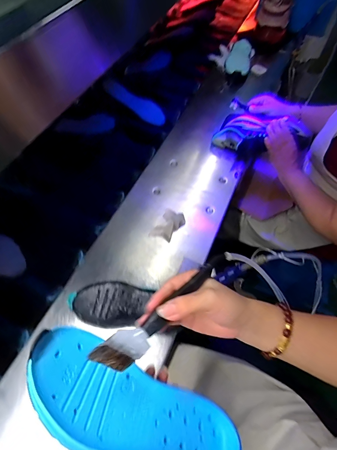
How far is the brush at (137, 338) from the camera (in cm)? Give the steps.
Edge pixels: (90, 360), (225, 256)
Actual span across the view ~ 17.6 cm
Span in pixels = sqrt((225 - 90)**2 + (360 - 256)**2) = 170 px
Focal length ~ 280 px
Depth = focal length * actual span / span in pixels = 280 * 17.6 / 170 = 29.0 cm
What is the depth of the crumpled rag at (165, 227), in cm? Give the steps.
Edge pixels: (149, 235), (183, 214)
Actual span across the view ~ 9.2 cm
Span in pixels = sqrt((183 - 149)**2 + (235 - 214)**2) = 40 px
Depth = focal length * actual span / span in pixels = 280 * 9.2 / 40 = 64.4 cm
